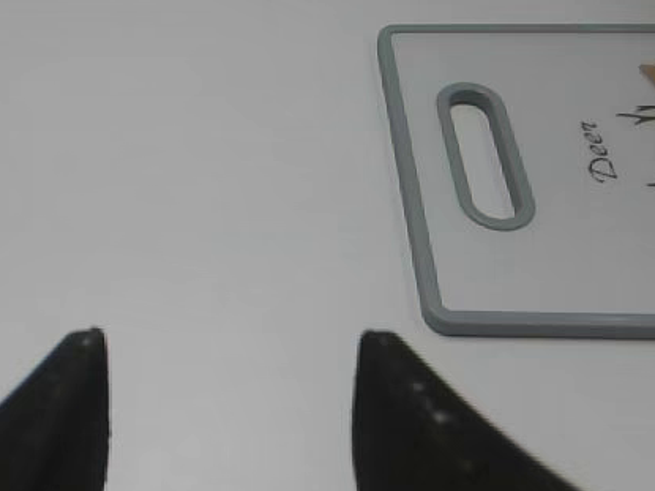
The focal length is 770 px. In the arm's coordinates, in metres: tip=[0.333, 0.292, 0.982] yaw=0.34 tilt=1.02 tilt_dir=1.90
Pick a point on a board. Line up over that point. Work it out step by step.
Board: pixel (559, 286)
Where the gripper would land: below the picture
Offset right in the picture ≈ 0.173 m
Offset up in the picture ≈ 0.152 m
Picture right, in the arm's axes = (cos(yaw), sin(yaw)) = (cos(0.34), sin(0.34)) = (0.943, 0.333)
Picture up, in the arm's axes = (-sin(yaw), cos(yaw)) = (-0.333, 0.943)
Move = offset right * picture right + offset up * picture up = 0.173 * (0.943, 0.333) + 0.152 * (-0.333, 0.943) = (0.113, 0.201) m
New position = tip + move = (0.333, 0.292) + (0.113, 0.201) = (0.446, 0.493) m
Length of the move = sqrt(0.113^2 + 0.201^2) = 0.231 m
Lined up before moving (within 0.02 m)? 0.231 >= 0.02, so no
